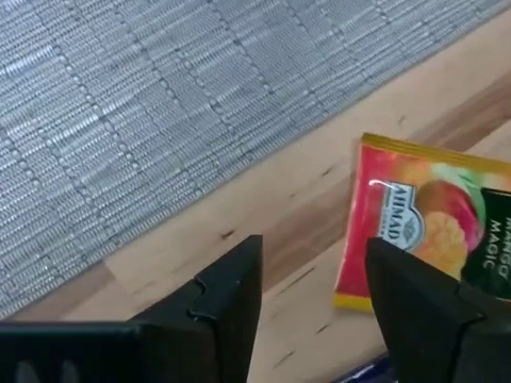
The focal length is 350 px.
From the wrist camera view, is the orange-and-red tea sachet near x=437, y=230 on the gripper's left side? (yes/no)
no
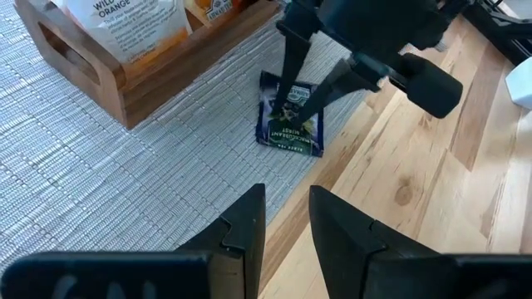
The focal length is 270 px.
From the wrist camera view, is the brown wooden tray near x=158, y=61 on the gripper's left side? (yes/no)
yes
